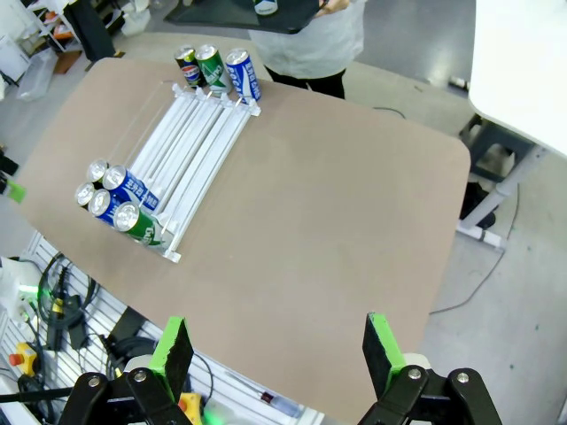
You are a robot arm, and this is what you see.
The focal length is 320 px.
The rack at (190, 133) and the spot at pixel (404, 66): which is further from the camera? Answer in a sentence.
My answer is the spot at pixel (404, 66).
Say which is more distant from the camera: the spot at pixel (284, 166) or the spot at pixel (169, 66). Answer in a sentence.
The more distant is the spot at pixel (169, 66).
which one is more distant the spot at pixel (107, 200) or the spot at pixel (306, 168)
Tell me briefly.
Looks like the spot at pixel (306, 168).
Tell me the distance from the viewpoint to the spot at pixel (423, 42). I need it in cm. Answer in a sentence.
The camera is 186.5 centimetres from the spot at pixel (423, 42).
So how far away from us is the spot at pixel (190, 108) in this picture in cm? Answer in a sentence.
The spot at pixel (190, 108) sits about 72.8 centimetres away.
